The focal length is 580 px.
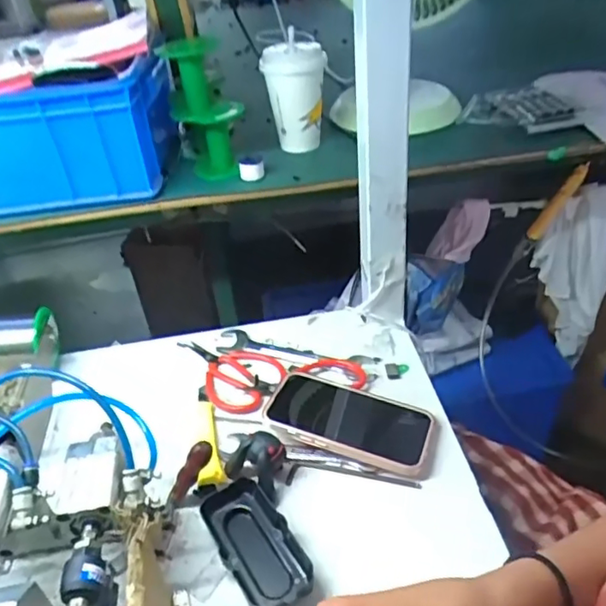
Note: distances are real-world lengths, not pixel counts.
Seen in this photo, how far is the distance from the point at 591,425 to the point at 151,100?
1.059m

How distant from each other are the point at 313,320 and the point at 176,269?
97.3cm

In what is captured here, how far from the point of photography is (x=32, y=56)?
71.7cm

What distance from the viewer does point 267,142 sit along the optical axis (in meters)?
0.813

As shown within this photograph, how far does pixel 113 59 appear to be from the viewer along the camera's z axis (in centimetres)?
68.1

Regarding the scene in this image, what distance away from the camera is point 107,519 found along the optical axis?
39.1 centimetres

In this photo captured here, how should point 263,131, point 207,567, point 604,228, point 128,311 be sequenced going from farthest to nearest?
1. point 128,311
2. point 604,228
3. point 263,131
4. point 207,567

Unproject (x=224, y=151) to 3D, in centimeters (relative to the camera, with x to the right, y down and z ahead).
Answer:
(-9.4, -18.2, 69.8)

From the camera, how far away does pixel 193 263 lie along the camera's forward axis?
1.533 m

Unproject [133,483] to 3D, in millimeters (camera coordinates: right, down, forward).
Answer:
(-117, 125, 404)

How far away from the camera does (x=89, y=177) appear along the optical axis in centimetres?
62.3

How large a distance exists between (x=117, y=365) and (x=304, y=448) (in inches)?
9.63

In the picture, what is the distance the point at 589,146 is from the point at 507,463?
37.5cm

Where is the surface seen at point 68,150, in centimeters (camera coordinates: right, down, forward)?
(-24.5, -15.9, 60.5)

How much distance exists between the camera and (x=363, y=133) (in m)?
0.546

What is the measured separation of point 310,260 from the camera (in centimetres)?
126.4

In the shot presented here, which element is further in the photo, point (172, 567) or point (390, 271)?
point (390, 271)

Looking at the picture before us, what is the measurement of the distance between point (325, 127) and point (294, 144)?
0.182 feet

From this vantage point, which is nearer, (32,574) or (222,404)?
(32,574)

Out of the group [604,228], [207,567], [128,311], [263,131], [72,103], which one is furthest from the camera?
[128,311]

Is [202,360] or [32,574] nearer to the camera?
[32,574]

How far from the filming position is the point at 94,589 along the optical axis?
0.354 meters

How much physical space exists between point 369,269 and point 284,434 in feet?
0.659
